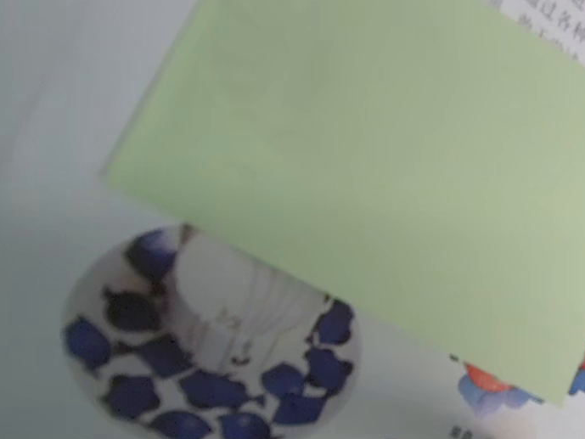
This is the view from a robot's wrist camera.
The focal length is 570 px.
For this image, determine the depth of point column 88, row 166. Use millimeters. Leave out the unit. 92
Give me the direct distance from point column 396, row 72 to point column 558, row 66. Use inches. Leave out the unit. 1.3
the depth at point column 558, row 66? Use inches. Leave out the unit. 4.0
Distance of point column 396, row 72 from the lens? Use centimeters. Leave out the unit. 9.8
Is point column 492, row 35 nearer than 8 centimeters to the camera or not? Nope
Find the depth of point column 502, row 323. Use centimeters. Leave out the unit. 9.9
